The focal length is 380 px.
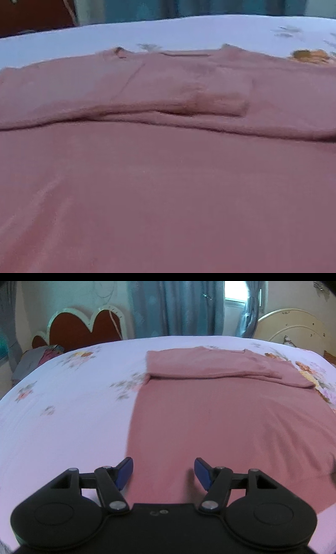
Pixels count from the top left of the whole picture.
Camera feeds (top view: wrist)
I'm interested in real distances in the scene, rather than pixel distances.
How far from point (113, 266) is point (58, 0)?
1679mm

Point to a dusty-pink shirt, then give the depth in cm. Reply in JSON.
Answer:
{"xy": [132, 210], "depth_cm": 26.9}

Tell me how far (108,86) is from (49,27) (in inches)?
56.48

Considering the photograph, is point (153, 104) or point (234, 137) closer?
point (234, 137)

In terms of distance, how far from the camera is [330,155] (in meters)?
0.304

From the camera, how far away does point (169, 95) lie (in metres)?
0.426

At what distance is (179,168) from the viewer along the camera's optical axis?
1.010 feet

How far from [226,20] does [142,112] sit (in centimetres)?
37.9

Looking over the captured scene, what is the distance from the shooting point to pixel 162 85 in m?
0.453

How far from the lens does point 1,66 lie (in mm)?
659

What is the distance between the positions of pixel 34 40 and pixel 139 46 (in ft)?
0.958

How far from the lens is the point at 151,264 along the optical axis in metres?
0.222

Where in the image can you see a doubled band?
(157, 98)

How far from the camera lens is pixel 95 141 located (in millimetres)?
360

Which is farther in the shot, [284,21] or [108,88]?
[284,21]

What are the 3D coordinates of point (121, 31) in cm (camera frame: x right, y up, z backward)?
(-9.4, 20.9, -72.4)

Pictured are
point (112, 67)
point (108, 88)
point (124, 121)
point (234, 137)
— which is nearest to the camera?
point (234, 137)

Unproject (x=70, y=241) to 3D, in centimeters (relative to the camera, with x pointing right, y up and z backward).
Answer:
(-6.8, -6.9, -24.7)

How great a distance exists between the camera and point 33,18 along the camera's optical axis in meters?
1.726
